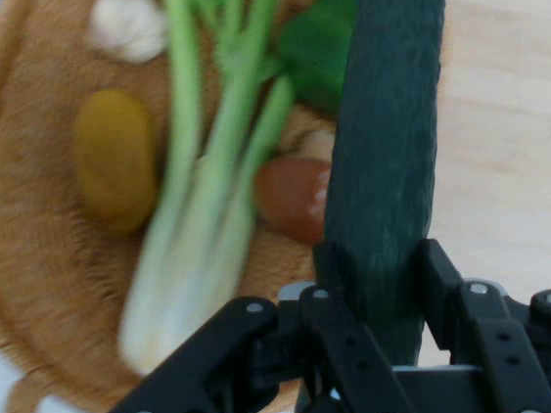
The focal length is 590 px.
Measure the white garlic bulb at (124, 25) to point (345, 150), straight line. Answer in cm. 22.7 cm
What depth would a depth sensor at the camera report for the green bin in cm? I can't see the green bin here.
What's the spatial distance between point (9, 81) and point (250, 232) in cm? 18.1 cm
